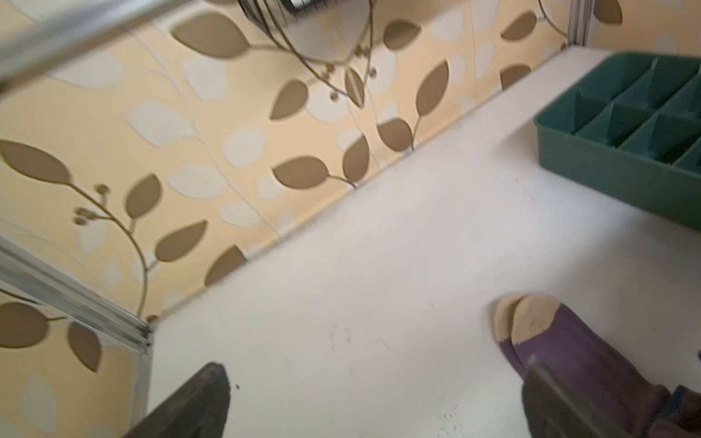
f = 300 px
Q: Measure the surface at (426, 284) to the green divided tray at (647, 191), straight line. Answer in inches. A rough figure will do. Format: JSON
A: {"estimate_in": 12}
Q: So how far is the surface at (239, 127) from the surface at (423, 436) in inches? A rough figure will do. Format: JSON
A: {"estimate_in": 20}
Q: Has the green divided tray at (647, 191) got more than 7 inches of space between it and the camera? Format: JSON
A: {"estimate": true}
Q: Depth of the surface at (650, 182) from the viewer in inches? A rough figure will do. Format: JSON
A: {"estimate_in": 13}
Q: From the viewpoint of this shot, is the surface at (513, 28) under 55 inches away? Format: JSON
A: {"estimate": true}
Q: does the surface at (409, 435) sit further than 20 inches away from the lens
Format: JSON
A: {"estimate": false}
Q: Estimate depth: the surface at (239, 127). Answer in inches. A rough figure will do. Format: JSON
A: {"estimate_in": 21}
